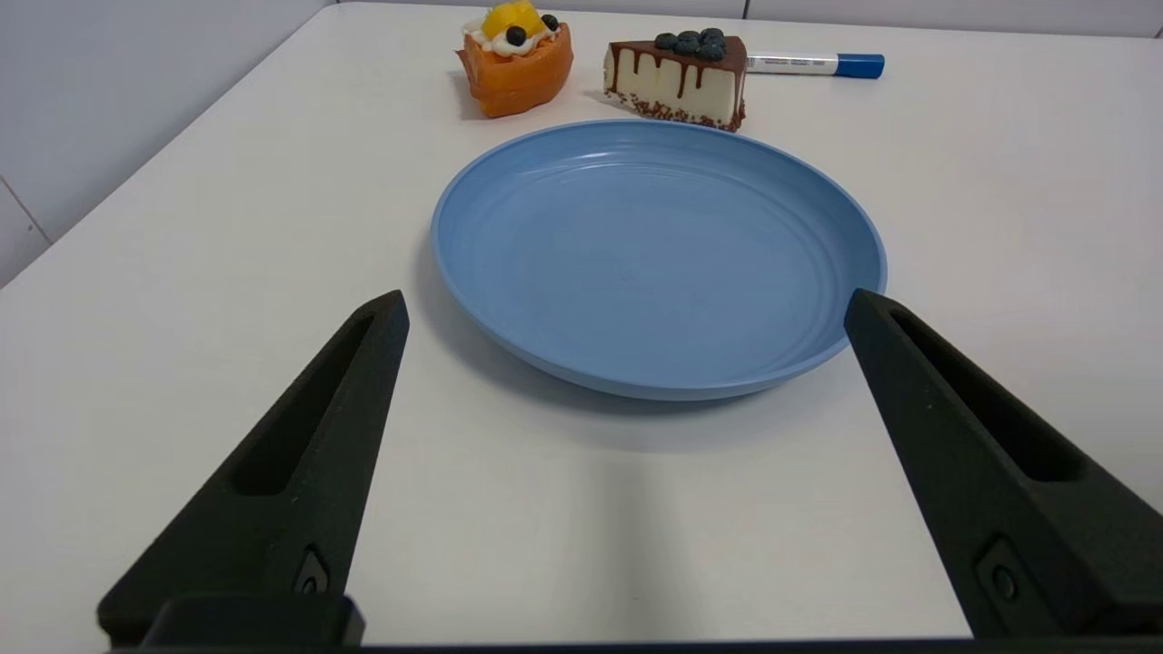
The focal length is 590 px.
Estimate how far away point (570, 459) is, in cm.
20.5
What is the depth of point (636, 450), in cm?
20.8
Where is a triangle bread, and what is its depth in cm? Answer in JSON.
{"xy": [516, 61], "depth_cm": 37.6}
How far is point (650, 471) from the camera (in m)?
0.20
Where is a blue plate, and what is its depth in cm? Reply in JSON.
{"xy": [658, 259], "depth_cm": 28.1}
